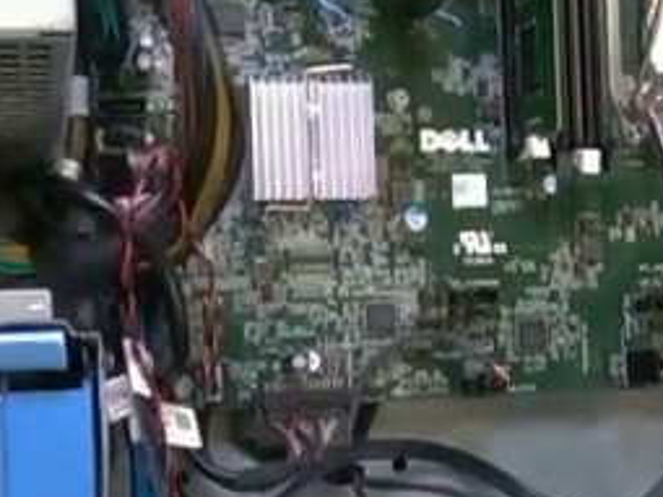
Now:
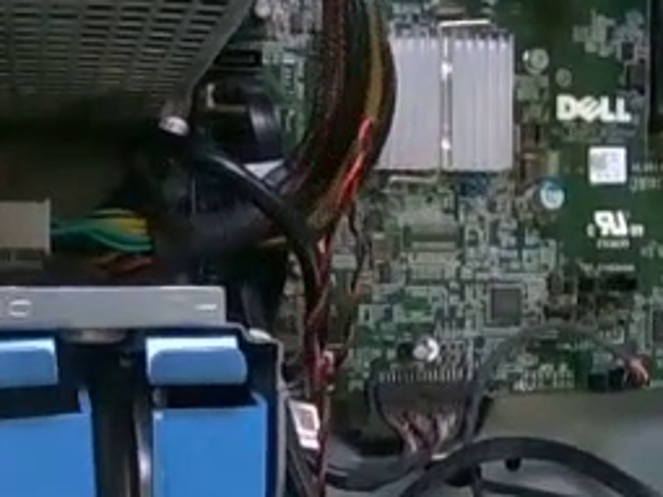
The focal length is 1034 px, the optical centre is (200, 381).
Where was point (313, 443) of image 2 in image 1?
[189, 442]
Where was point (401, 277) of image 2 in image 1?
[283, 296]
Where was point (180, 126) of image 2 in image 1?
[74, 168]
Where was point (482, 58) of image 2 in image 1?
[345, 99]
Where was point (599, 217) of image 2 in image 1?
[464, 237]
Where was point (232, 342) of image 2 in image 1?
[59, 335]
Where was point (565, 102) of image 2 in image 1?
[427, 136]
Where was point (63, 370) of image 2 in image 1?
out of view
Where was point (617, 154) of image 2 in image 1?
[477, 180]
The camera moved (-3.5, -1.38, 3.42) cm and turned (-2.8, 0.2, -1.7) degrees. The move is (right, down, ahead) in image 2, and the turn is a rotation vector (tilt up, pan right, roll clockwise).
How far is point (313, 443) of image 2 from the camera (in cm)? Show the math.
Match in image 1: (189, 442)
Lens distortion: small
Without the rotation = (189, 442) rotated by (2.8, -0.2, 1.7) degrees = (184, 391)
Shift in x = 184 - 313 = -129 px
Pixels from centre = 184 - 200 = -16 px
Depth = (focal length * move right - pixels from centre * move ahead) / shift = (1034 * (-3.5) - (-16) * 3.42) / (-129) = (-3619 - (-54.72)) / (-129) = -3564.28 / (-129) = 27.6 cm
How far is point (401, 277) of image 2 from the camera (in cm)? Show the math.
Match in image 1: (283, 296)
Lens distortion: small
Without the rotation = (283, 296) rotated by (2.8, -0.2, 1.7) degrees = (283, 247)
Shift in x = 283 - 401 = -118 px
Pixels from centre = 283 - 200 = 83 px
Depth = (focal length * move right - pixels from centre * move ahead) / shift = (1034 * (-3.5) - 83 * 3.42) / (-118) = (-3619 - 283.86) / (-118) = -3902.86 / (-118) = 33.1 cm
